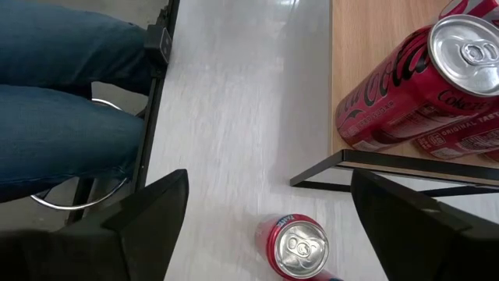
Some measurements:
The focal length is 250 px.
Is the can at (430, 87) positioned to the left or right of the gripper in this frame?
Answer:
right
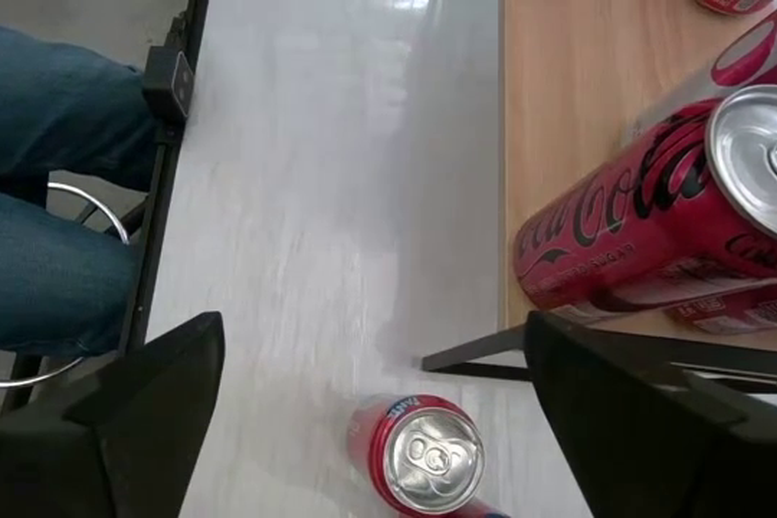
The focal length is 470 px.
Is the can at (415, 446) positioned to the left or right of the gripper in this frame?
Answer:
right
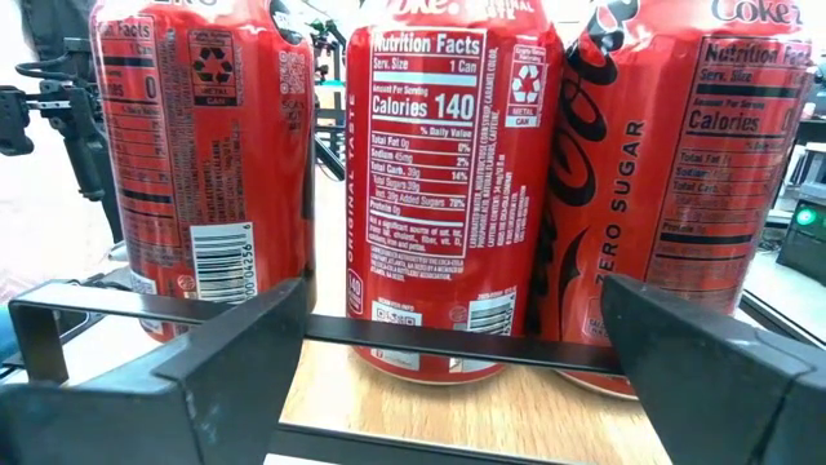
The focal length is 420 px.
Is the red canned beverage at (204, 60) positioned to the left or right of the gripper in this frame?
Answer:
left
